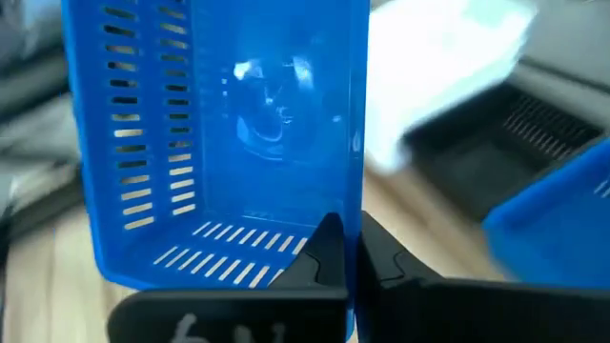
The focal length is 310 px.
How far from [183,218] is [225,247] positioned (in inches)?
1.54

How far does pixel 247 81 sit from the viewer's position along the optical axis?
174mm

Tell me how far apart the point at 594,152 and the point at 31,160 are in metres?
0.862

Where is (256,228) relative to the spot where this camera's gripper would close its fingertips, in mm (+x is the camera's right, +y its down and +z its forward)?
(-40, 13, 67)

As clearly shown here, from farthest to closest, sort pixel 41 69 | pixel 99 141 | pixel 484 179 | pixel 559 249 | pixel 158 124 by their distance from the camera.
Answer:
pixel 41 69
pixel 484 179
pixel 559 249
pixel 158 124
pixel 99 141

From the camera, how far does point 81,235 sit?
464 mm

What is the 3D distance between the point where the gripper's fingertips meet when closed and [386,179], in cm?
31.7

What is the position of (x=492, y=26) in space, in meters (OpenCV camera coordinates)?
(0.207, -0.166, 0.344)

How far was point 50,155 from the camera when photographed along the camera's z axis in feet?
1.922

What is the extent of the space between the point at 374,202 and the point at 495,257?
0.144 m

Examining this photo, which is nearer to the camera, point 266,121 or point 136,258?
point 136,258

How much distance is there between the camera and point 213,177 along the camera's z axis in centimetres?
19.0

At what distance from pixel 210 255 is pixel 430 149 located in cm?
31.2

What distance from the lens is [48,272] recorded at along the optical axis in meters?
0.435

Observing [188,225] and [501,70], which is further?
[501,70]

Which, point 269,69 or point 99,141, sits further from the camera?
point 269,69

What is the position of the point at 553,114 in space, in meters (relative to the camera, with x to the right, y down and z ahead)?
(0.288, -0.069, 0.359)

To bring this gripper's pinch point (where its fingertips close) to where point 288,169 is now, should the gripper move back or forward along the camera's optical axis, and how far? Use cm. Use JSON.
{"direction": "forward", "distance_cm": 6.5}

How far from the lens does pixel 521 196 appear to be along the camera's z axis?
280 mm

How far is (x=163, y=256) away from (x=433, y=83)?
0.330 meters

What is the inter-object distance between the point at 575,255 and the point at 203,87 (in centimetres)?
35.1

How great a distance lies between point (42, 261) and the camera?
0.449 meters

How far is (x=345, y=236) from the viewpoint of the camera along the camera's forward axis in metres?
0.088

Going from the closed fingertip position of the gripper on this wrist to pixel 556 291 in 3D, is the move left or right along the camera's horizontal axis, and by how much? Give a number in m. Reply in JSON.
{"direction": "right", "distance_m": 0.019}

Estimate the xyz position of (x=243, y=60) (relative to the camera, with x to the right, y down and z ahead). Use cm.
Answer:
(-3.7, -6.4, 17.3)

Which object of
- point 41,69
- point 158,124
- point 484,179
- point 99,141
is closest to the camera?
point 99,141

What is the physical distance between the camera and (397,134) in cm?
36.2
